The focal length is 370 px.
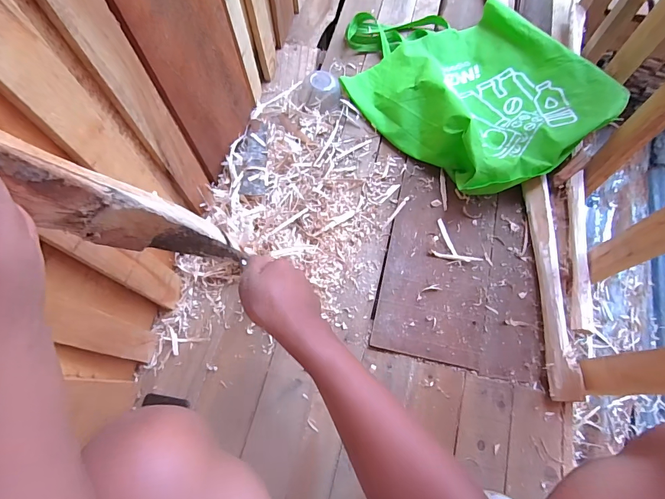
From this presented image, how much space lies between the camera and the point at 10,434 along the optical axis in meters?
0.192

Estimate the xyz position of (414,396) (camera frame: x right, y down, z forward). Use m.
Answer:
(0.138, 0.247, 0.603)

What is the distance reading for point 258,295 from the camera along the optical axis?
15.58 inches

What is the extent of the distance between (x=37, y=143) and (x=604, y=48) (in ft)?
3.550

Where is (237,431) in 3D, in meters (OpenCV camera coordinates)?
(-0.150, 0.290, 0.583)

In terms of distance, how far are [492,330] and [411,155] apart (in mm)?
386

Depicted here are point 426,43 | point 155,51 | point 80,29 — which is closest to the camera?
point 80,29

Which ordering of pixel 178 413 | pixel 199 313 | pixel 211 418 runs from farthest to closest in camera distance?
1. pixel 199 313
2. pixel 211 418
3. pixel 178 413

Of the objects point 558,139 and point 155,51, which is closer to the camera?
point 155,51

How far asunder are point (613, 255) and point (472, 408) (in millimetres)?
347

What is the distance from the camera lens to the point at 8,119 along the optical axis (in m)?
0.337

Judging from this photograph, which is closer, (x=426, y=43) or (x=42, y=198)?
(x=42, y=198)

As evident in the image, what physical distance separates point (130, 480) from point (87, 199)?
188mm

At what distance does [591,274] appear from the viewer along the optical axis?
632 mm

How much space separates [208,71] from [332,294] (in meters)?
0.429

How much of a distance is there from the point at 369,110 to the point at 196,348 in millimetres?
600

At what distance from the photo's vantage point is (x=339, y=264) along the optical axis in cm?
68.5

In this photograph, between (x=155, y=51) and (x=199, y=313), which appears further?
(x=199, y=313)

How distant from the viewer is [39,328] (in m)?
0.208

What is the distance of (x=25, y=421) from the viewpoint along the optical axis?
0.651ft

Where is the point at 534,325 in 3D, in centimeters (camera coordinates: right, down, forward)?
(35.9, 13.5, 63.2)

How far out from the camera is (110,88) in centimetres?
43.6

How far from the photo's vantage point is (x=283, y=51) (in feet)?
2.955
